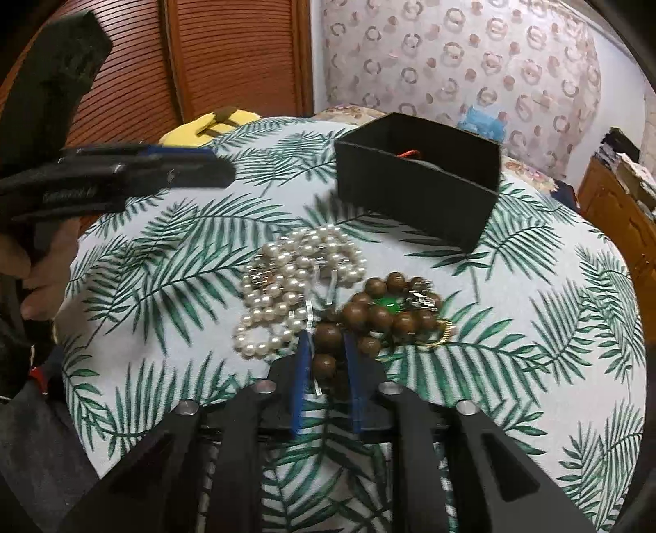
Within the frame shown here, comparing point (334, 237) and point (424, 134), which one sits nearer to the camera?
point (334, 237)

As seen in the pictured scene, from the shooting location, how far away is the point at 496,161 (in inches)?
6.98

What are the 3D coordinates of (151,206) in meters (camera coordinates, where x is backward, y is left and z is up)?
(-0.241, 0.210, 0.083)

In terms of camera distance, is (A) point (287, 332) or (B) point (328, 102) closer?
(A) point (287, 332)

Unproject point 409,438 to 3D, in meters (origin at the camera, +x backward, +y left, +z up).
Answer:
(-0.055, -0.022, -0.043)

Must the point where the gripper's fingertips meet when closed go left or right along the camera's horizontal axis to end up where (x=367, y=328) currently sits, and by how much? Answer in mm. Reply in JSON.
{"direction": "right", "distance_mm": 19}

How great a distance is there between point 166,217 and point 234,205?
8.0 cm

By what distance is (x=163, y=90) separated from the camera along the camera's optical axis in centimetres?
57.0

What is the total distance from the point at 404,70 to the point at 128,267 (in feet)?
7.222

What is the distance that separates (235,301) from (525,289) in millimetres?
210

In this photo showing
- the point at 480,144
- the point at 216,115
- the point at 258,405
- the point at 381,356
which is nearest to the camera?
the point at 258,405

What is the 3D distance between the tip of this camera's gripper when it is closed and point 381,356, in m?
0.029

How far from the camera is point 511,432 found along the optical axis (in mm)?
91

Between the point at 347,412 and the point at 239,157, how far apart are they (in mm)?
317

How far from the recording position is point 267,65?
0.855m

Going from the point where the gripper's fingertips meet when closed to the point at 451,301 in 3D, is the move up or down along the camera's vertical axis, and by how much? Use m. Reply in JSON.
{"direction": "up", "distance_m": 0.020}

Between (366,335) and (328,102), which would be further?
(328,102)

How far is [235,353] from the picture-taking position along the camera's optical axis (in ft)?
0.435

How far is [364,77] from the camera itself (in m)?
1.635

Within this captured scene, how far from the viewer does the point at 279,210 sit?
21.2cm

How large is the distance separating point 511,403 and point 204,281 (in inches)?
8.46

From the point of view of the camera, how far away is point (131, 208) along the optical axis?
0.800 feet

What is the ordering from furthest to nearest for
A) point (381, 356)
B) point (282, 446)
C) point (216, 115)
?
1. point (216, 115)
2. point (381, 356)
3. point (282, 446)

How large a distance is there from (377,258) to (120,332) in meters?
0.198

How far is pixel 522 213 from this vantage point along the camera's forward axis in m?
0.207

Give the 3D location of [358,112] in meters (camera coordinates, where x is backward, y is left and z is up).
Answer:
(-1.200, -0.176, 0.916)

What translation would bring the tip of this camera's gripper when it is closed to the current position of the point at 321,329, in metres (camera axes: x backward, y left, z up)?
(0.010, 0.004, 0.011)
